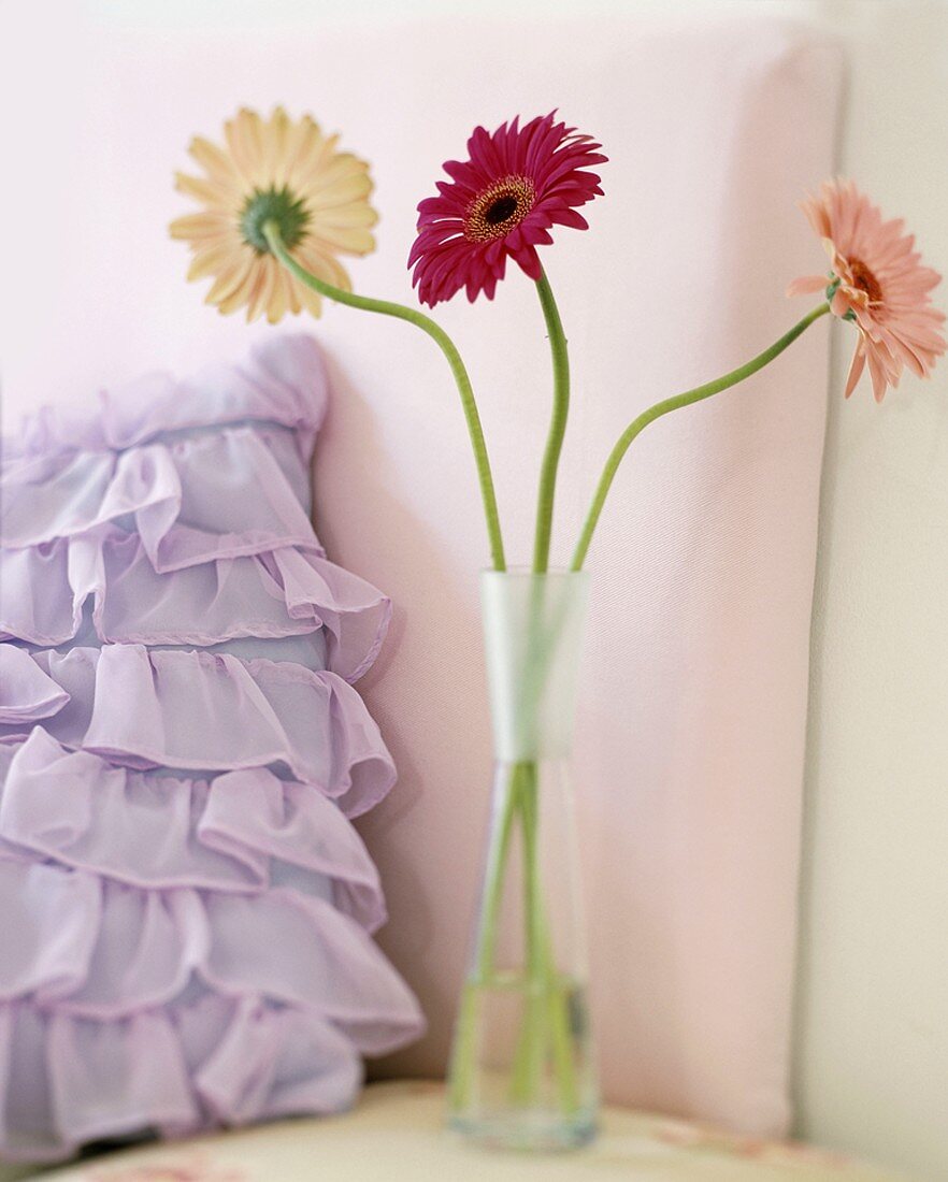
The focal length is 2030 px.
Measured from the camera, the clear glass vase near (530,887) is 82 centimetres away.
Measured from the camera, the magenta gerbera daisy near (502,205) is 87 centimetres away.
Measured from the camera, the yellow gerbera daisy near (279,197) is 92 centimetres away.
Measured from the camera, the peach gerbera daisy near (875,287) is 88 centimetres away.
